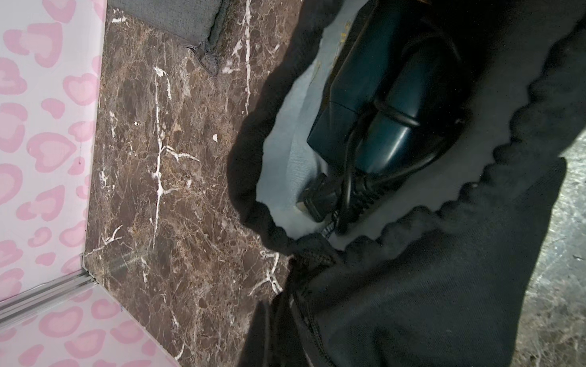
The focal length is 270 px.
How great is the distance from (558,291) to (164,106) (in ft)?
1.544

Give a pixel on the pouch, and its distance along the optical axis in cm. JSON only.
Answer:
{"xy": [414, 316], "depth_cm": 20.7}

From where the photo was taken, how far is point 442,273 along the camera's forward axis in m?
0.191

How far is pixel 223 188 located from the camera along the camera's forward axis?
36.2cm

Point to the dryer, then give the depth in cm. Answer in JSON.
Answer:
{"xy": [386, 89], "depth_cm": 16.4}

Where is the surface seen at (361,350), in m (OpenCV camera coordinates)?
(0.051, 0.120, 0.222)

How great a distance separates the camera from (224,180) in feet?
1.177

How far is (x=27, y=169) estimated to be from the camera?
1.428 feet

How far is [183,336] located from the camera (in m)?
0.443

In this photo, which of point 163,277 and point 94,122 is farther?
point 94,122

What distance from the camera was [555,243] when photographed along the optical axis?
22.9 centimetres

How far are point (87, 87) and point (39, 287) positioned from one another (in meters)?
0.400

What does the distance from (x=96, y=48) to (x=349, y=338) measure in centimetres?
57.3

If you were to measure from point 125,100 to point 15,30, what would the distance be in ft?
0.565

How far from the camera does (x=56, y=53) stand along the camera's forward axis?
0.406 metres

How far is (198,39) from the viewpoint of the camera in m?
0.315

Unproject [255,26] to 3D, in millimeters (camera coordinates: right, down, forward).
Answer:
(-45, -176, 304)

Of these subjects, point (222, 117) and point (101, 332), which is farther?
point (101, 332)

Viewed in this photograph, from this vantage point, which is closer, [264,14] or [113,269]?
[264,14]
